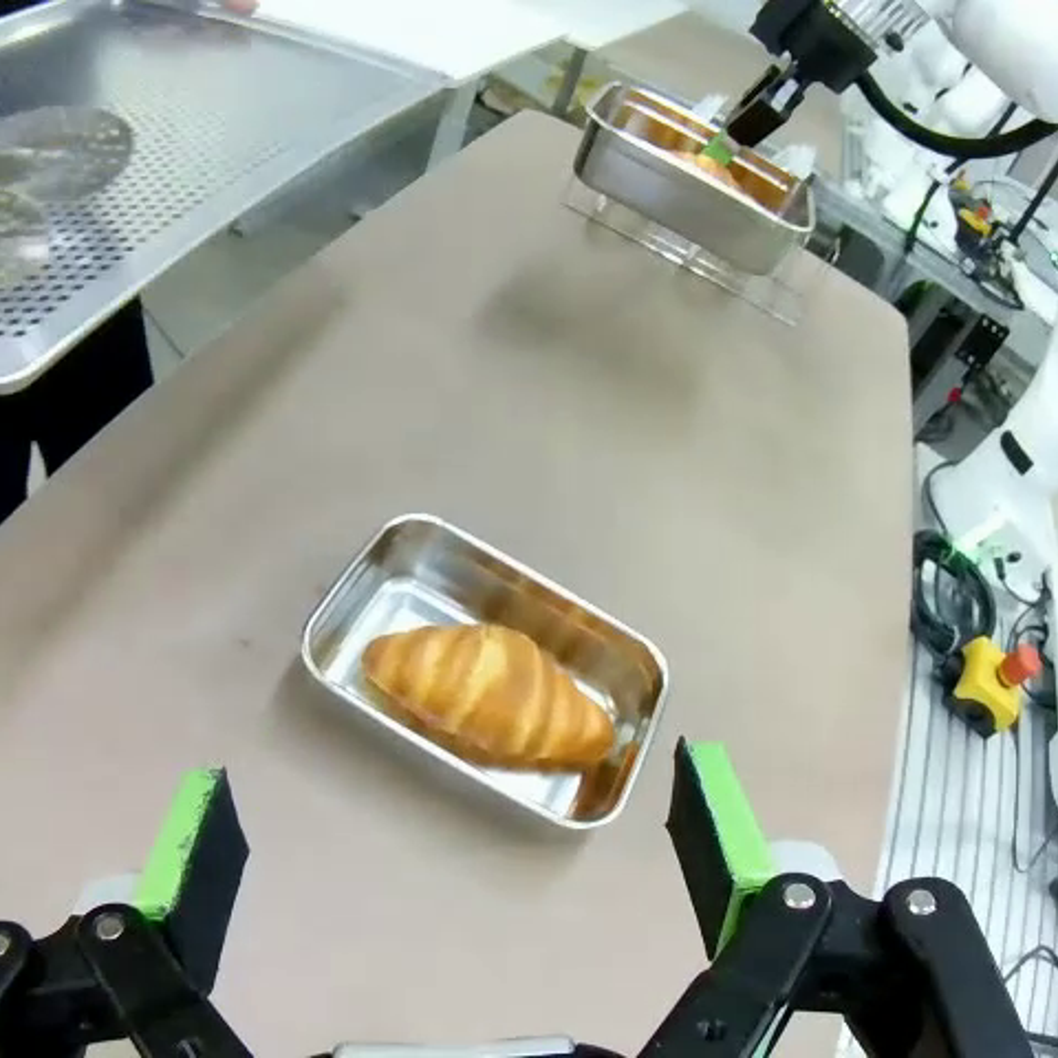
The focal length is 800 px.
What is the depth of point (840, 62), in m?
0.45
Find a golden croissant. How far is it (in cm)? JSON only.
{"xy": [477, 688], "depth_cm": 41.8}
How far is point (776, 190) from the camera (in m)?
0.57
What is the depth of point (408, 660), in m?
0.43
